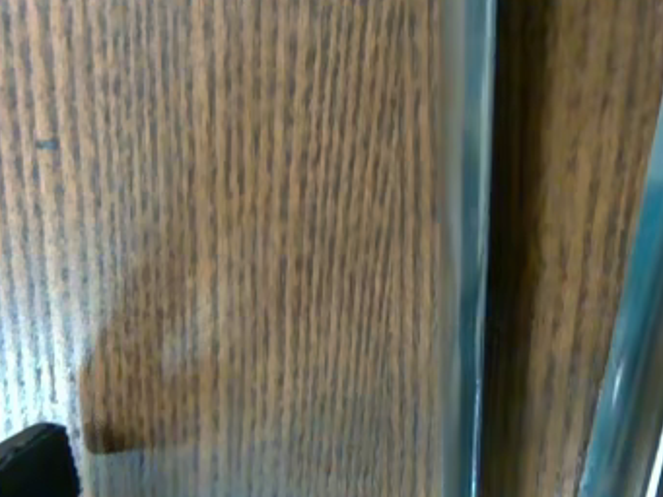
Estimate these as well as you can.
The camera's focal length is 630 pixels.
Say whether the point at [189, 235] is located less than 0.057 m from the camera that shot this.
No.

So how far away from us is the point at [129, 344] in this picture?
Approximately 0.099 m.

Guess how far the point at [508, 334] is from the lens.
Approximately 0.092 m.

